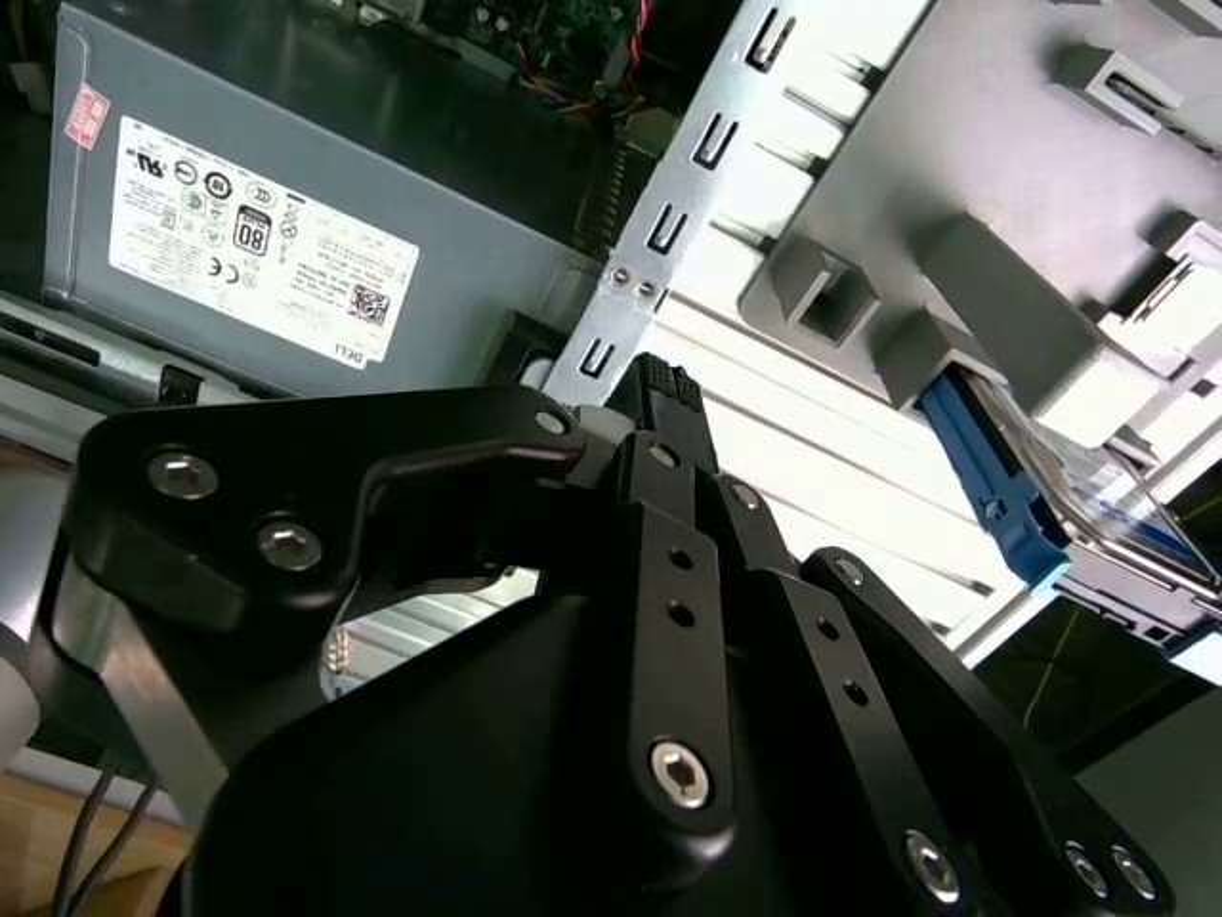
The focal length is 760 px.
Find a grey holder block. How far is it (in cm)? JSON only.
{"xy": [1089, 71], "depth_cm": 28.2}
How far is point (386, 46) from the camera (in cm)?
26.3
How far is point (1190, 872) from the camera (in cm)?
154.2
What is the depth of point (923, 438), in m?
0.404
